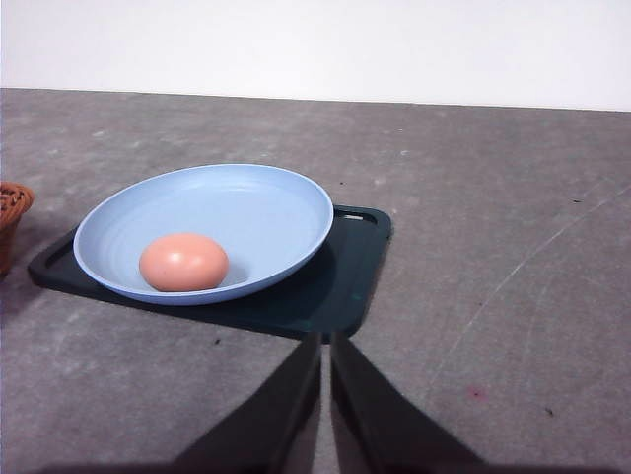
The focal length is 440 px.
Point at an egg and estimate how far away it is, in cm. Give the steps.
Location: (184, 261)
Endpoints: (138, 262), (229, 262)
Size in the image = 229 - 138 = 91 px
True size ≈ 5.9 cm
Depth = focal length · true size / size in the image = 440 · 5.9 / 91 = 28.5 cm
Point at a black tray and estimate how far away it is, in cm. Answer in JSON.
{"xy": [345, 280], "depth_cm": 32.7}
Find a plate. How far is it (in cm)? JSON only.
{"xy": [281, 212], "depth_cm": 39.8}
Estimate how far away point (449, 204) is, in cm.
42.5
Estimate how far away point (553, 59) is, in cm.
61.8
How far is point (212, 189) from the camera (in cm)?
42.9
